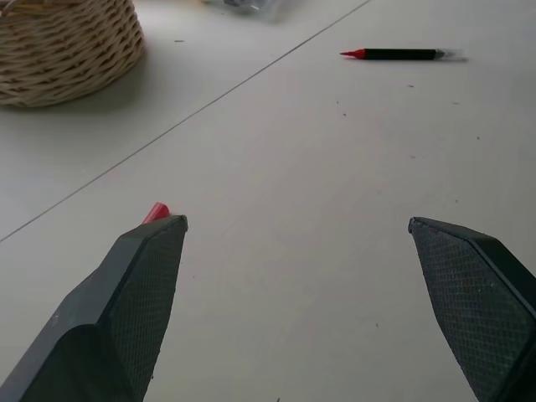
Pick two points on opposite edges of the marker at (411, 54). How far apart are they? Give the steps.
Real size ≈ 13.4 cm
Endpoints: (341, 54), (458, 54)
Size in pixels = 458 - 341 = 117 px
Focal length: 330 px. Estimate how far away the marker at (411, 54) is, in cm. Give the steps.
Distance = focal length * real size / size in pixels = 330 * 13.4 / 117 = 37.8 cm
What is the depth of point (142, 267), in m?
0.069
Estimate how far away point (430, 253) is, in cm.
9.2
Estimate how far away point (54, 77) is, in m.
0.317
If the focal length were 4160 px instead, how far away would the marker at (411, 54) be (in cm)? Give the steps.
Distance = focal length * real size / size in pixels = 4160 * 13.4 / 117 = 476.4 cm
